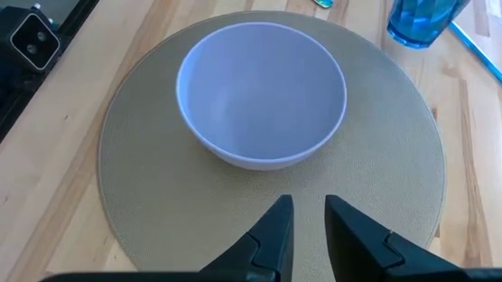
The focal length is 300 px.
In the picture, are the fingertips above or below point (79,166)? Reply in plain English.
In the picture, the fingertips are below point (79,166).
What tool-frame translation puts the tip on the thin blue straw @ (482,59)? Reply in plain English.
264 mm right, 44 mm up and 339 mm forward from the fingertips.
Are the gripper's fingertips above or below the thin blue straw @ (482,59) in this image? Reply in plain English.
In the image, the gripper's fingertips are below the thin blue straw @ (482,59).
